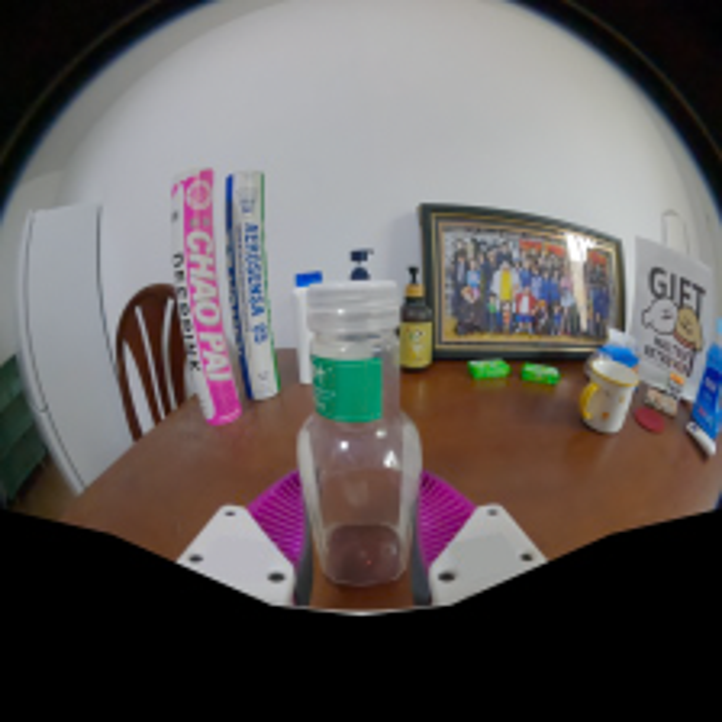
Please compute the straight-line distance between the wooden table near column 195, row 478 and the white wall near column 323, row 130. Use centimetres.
Around 76.2 cm.
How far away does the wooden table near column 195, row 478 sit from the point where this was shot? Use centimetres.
Around 26.2 cm.
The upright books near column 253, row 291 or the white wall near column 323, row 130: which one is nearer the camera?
The upright books.
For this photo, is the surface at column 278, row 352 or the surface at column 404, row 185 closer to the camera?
The surface at column 404, row 185.
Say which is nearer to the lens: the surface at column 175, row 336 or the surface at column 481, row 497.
The surface at column 481, row 497.
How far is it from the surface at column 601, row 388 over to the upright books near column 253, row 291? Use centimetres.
Around 53.4 cm.
